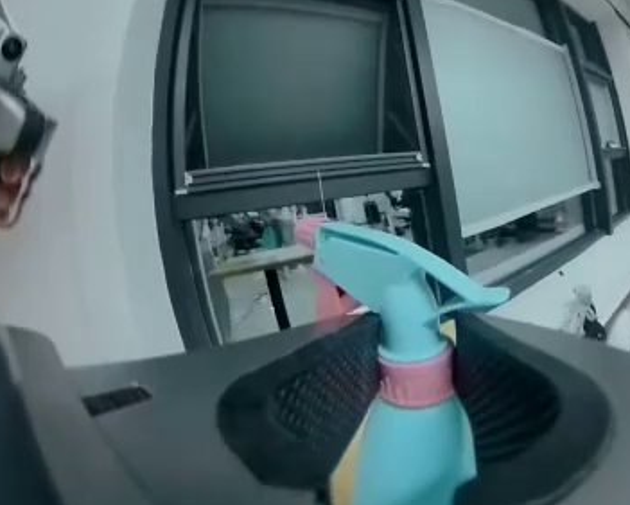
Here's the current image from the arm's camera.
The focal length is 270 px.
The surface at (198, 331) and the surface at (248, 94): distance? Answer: roughly 83.6 centimetres
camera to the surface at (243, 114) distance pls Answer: roughly 100.3 centimetres
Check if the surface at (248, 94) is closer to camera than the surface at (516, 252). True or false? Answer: true
